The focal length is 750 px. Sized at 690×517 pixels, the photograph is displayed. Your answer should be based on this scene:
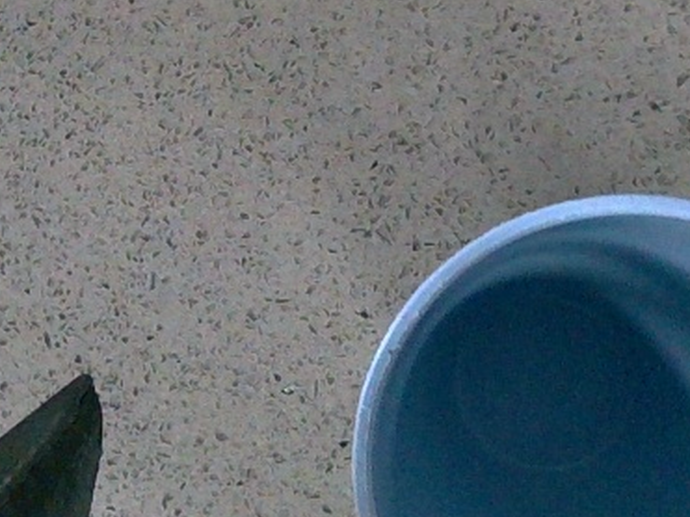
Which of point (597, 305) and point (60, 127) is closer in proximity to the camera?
point (597, 305)

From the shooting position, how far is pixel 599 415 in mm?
199

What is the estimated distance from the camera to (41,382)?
0.720 feet

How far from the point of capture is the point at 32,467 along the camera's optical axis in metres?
0.079

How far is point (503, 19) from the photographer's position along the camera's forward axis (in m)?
0.211

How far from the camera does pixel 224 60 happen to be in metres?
0.219

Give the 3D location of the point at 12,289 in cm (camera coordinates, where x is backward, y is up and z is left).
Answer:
(-22.2, -0.9, 10.1)

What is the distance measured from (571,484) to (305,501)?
0.072 m

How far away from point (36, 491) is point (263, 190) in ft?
0.466

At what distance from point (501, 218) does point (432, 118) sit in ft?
0.113

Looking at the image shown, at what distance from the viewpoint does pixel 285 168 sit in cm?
21.4

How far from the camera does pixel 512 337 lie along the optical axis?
0.203m

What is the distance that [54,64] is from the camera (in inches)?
8.92

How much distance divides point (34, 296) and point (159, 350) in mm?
43

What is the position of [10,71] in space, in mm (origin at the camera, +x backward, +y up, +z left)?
(-228, 59, 105)

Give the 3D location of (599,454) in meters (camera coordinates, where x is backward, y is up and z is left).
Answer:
(-0.198, -0.052, -0.067)

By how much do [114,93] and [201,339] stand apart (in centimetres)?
7.9

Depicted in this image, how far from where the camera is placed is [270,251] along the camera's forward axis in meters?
0.213

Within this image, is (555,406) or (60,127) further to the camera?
(60,127)

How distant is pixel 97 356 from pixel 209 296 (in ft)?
0.125
